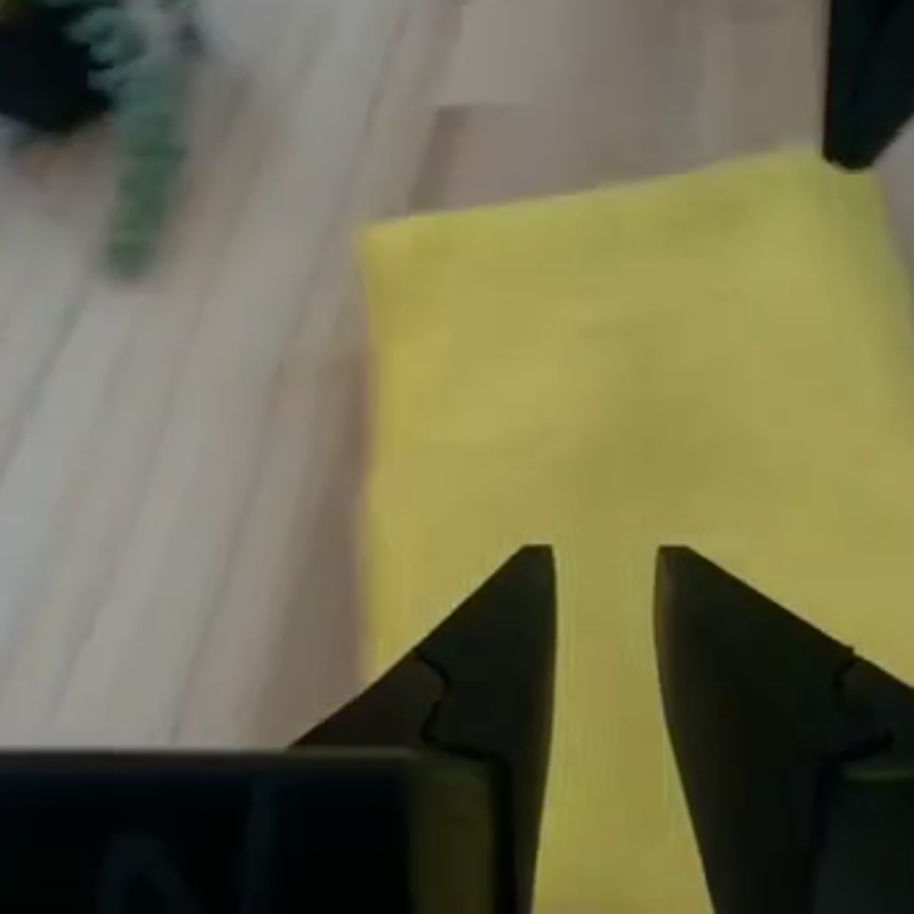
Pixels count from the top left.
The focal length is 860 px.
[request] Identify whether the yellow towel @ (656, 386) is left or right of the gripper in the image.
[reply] Right, no doubt.
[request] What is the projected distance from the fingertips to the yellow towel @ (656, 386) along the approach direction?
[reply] Close to 13.0 centimeters.
